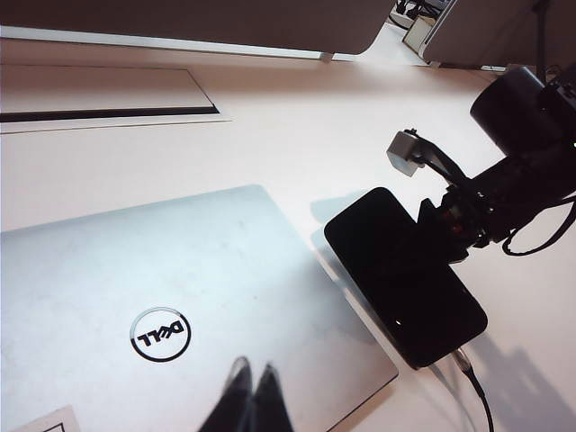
The phone located at 405,274 — how far ahead of the fingertips along the approach axis? A rough figure will do. Don't use digits. -> Twenty-five centimetres
How should I move, left or right, to get my gripper in line with the phone located at 405,274? -> Right
